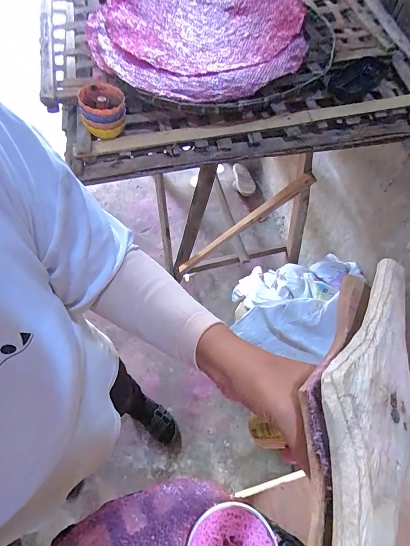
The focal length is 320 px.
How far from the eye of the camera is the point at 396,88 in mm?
545

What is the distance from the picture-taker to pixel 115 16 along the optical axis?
585 mm

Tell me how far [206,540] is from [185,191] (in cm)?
167.1

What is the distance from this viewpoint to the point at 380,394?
19.0 centimetres

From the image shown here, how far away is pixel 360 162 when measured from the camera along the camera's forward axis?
3.226ft

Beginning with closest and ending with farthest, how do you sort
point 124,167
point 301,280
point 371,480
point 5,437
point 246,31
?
point 371,480
point 5,437
point 124,167
point 246,31
point 301,280

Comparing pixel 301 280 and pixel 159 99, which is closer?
pixel 159 99

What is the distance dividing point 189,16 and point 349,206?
73.1 centimetres

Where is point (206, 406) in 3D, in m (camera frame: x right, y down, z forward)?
(0.004, 0.517, 1.223)

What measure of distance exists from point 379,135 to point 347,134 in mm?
57

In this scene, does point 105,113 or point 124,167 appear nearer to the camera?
point 105,113

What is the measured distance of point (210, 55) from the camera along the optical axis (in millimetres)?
535

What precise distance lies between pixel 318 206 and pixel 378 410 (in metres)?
1.17

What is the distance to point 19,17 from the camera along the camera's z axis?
76.6 cm

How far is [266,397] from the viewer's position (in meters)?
0.23

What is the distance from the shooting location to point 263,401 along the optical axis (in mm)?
232

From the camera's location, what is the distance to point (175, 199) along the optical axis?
5.580 feet

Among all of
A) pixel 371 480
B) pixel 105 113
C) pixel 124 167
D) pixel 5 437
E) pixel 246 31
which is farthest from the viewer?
pixel 246 31

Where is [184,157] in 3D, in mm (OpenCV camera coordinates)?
(-32, -178, 497)

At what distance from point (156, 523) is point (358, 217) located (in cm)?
99.7

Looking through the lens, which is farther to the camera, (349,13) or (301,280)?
(301,280)

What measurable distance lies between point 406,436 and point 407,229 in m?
0.82

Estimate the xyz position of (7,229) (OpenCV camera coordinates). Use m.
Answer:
(-0.130, -0.028, 0.209)
